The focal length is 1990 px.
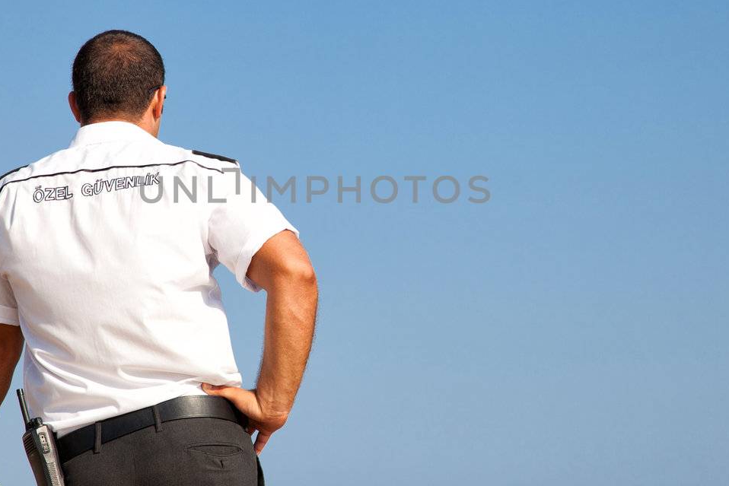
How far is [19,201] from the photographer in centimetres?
480

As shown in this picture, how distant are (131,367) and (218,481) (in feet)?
1.07

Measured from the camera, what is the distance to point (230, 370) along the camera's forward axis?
15.4ft

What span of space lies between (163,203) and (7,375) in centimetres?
94

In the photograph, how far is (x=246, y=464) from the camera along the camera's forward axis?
4.56 meters

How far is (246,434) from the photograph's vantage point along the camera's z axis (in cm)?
465

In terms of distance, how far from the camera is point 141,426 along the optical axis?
174 inches

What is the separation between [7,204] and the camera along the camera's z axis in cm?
485

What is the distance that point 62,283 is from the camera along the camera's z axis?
4566 millimetres

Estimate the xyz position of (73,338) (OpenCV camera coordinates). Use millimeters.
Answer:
(-667, 218, 4551)

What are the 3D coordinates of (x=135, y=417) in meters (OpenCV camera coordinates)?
(-0.51, 0.39, 4.45)

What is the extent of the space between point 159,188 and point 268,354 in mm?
488

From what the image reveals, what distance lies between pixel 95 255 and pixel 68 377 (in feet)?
0.96

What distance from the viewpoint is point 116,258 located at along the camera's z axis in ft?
14.8

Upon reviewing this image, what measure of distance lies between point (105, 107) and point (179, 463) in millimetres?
1122

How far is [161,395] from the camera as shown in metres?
4.47

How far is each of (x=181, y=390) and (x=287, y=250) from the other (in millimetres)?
442

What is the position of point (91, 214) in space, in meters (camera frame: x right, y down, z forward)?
(-0.63, -0.06, 4.59)
